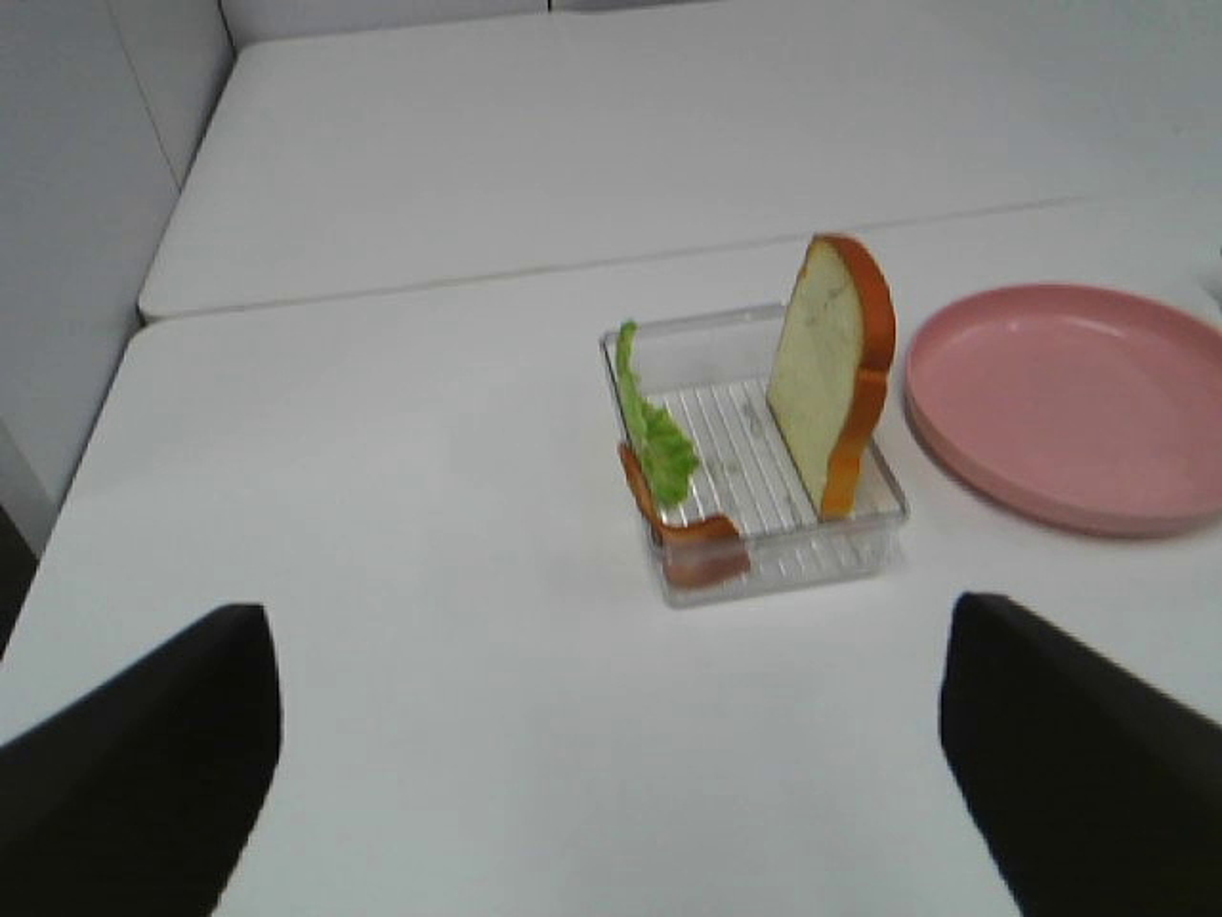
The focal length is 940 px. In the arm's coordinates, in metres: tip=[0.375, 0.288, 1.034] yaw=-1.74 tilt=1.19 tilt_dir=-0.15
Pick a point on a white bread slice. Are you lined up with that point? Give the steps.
White bread slice: at (837, 335)
Where the gripper would land if lowered vertically: below the image
Offset right in the image ≈ 0.118 m
Offset up in the image ≈ 0.332 m
Image right, in the arm's axes = (cos(yaw), sin(yaw)) = (cos(-1.74), sin(-1.74)) = (-0.168, -0.986)
Image up, in the arm's axes = (-sin(yaw), cos(yaw)) = (0.986, -0.168)
Move = offset right · image right + offset up · image up = 0.118 · (-0.168, -0.986) + 0.332 · (0.986, -0.168) = (0.308, -0.172) m
Target = tip + move = (0.375, 0.288) + (0.308, -0.172) = (0.683, 0.116) m
Distance to move = √(0.308² + (-0.172)²) = 0.353 m
Lined up (within 0.02 m)? 0.353 ≥ 0.02, so no
